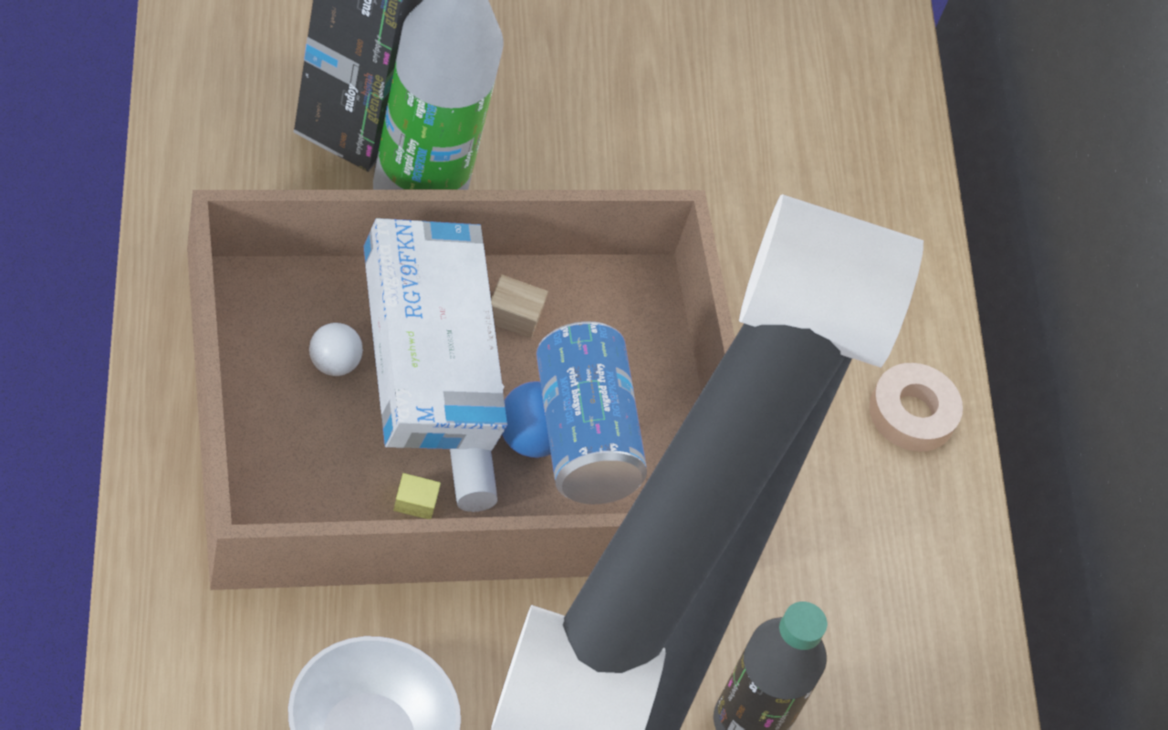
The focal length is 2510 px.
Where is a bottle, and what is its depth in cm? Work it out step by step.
Location: (775, 672)
Endpoints: (741, 654), (811, 691)
Size in the image = √((811 − 741)² + (691 − 654)²) = 79 px
Physical size ≈ 5.4 cm
Distance = focal length × physical size ÷ size in the image = 2510 × 5.4 ÷ 79 = 171.6 cm
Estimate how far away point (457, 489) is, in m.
1.850
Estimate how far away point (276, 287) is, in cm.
194.1
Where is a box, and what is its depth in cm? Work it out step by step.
Location: (433, 336)
Endpoints: (423, 221), (447, 448)
Size in the image = √((447 − 423)² + (448 − 221)²) = 228 px
Physical size ≈ 18.0 cm
Distance = focal length × physical size ÷ size in the image = 2510 × 18.0 ÷ 228 = 198.2 cm
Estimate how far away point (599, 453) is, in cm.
177.1
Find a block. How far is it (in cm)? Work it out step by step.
Location: (517, 306)
Endpoints: (491, 297), (539, 314)
Size in the image = √((539 − 491)² + (314 − 297)²) = 51 px
Physical size ≈ 4.0 cm
Distance = focal length × physical size ÷ size in the image = 2510 × 4.0 ÷ 51 = 196.9 cm
